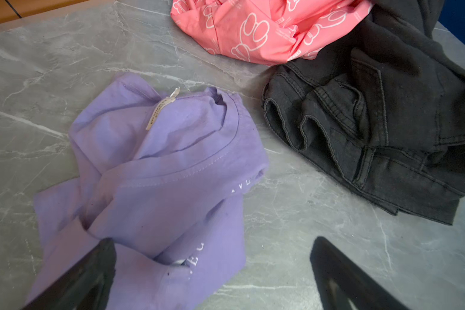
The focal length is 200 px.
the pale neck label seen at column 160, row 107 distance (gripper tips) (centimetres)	14.5
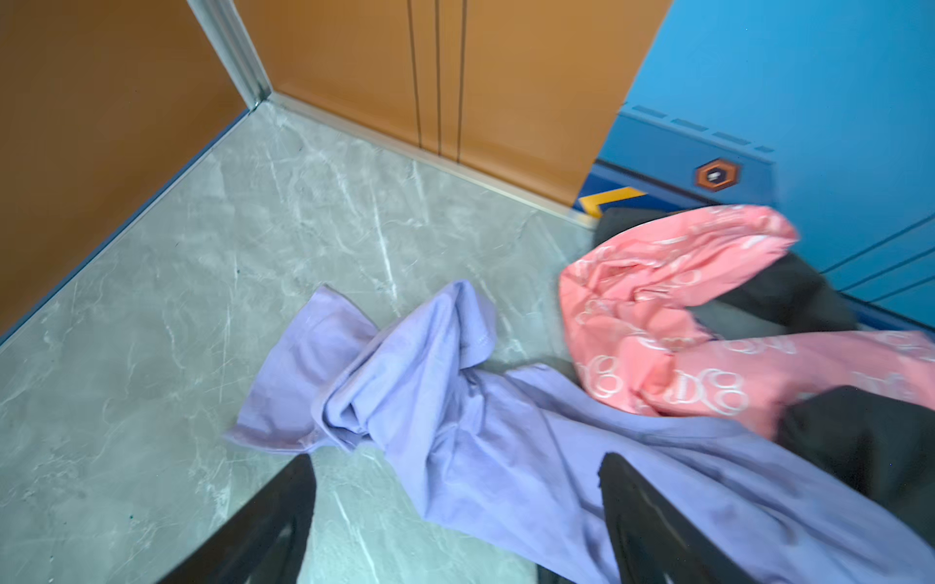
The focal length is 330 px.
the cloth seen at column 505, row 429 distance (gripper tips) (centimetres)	24.5
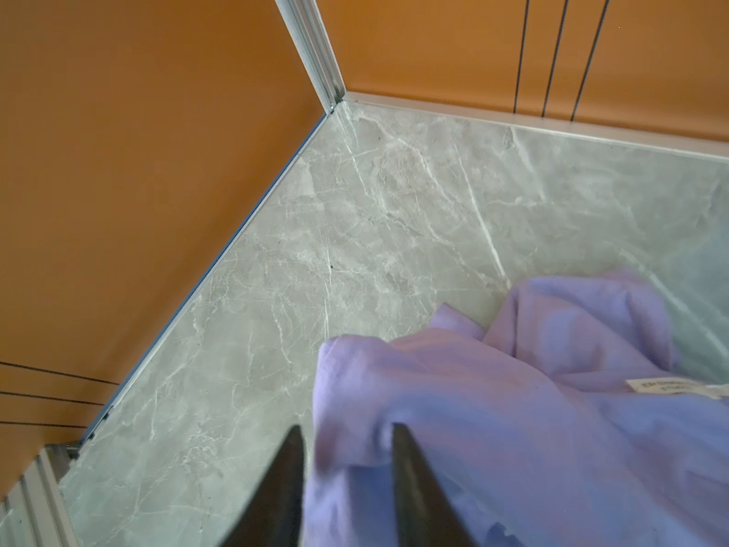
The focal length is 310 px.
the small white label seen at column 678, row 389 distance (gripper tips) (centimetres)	22.6
